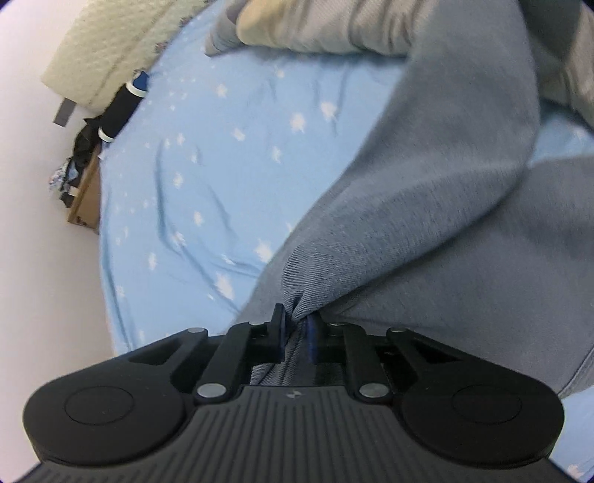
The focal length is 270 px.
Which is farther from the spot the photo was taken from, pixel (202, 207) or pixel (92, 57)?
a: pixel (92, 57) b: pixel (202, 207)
a

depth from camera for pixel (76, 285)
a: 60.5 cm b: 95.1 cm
b

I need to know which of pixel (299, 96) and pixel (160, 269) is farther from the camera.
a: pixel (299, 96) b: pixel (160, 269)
b

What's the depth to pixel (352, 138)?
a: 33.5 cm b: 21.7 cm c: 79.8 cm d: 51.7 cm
a

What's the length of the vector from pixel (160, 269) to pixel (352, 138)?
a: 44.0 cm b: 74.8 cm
a

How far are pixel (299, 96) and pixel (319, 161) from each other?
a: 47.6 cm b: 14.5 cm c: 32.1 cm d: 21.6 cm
b

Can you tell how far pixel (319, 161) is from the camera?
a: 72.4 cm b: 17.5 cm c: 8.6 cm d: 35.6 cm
d

